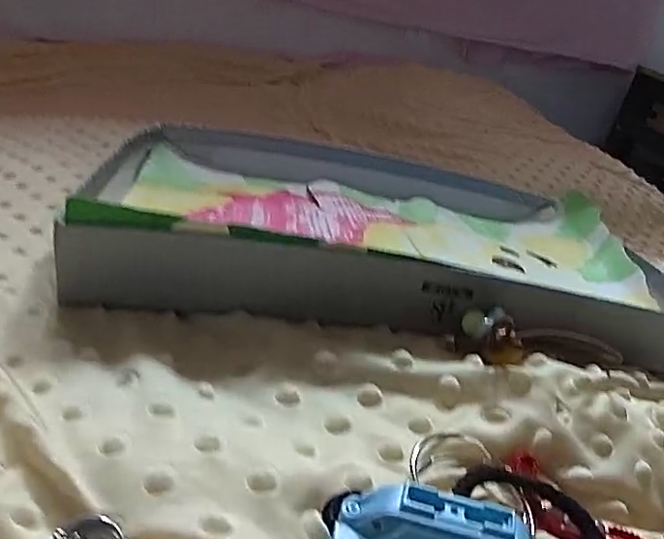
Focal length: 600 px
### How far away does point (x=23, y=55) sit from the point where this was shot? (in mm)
967mm

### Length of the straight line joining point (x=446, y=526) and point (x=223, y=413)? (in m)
0.090m

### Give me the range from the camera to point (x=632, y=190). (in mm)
716mm

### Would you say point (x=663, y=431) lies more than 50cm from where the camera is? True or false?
false

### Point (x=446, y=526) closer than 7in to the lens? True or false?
true

